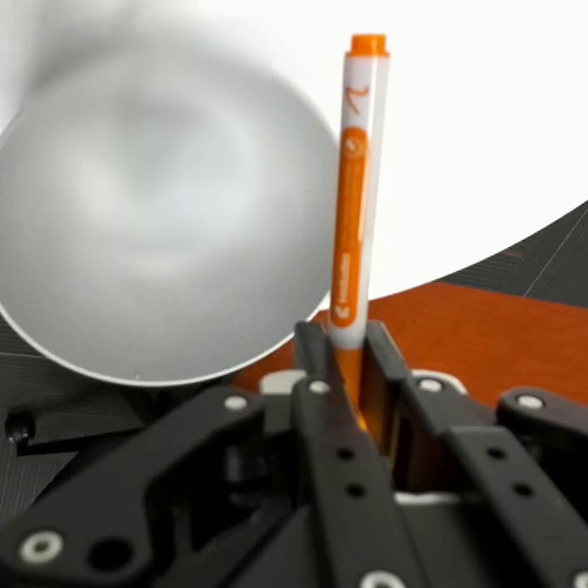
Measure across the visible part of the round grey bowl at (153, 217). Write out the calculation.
Physical span: about 16.3 cm
Opposite edges: (144, 386), (165, 44)
Apparent span = sqrt((165 - 144)^2 + (386 - 44)^2) = 343 px
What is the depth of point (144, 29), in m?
0.275
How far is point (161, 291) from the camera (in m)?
0.341
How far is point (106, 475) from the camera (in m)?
0.098
